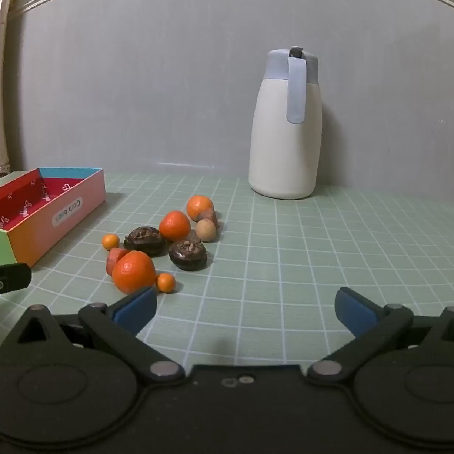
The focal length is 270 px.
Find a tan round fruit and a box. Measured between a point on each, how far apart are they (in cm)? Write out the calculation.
Tan round fruit: pixel (205, 227), depth: about 33.0 cm
Box: pixel (32, 215), depth: about 24.5 cm
Gap in the image plane: about 20.0 cm
Depth gap = 33.0 - 24.5 = 8.5 cm
Distance = sqrt(gap in the image plane^2 + depth gap^2) = sqrt(20.0^2 + 8.5^2) = 21.7 cm
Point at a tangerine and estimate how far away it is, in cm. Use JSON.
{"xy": [133, 272], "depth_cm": 22.5}
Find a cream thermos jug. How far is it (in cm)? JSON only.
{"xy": [287, 115], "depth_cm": 37.4}
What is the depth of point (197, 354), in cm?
19.1
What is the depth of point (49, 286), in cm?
22.9
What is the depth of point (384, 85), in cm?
48.5
